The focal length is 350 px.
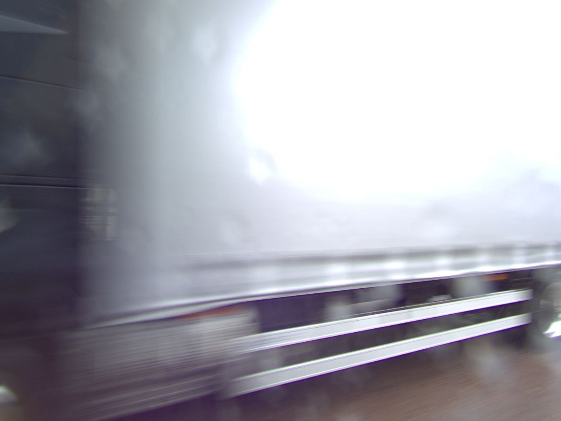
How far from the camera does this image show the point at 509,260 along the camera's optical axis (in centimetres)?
338

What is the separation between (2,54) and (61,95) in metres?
0.26

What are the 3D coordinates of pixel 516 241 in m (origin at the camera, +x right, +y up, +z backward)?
(2.28, -0.29, -3.39)

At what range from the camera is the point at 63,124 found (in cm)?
165

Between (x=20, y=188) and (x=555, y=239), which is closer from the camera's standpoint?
(x=20, y=188)

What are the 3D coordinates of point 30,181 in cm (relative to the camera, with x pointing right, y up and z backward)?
(-118, 13, -160)

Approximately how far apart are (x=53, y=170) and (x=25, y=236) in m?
0.32

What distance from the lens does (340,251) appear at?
2417 mm

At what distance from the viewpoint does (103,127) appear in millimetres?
1755

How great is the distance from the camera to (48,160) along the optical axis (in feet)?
5.36

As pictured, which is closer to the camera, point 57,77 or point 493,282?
point 57,77

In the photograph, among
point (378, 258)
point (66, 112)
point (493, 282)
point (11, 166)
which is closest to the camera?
point (11, 166)

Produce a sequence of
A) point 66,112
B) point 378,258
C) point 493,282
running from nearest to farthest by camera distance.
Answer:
point 66,112
point 378,258
point 493,282

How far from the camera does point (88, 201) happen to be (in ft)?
5.62

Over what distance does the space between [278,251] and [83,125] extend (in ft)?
4.16

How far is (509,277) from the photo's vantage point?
11.0 ft

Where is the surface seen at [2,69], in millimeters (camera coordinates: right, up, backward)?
(-1232, 596, -1502)

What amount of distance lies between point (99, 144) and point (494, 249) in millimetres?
3448

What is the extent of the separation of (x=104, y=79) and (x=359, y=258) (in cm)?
192

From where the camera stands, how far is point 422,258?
9.40ft

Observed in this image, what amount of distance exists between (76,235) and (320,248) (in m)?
1.43

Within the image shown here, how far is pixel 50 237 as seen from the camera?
1.62 meters
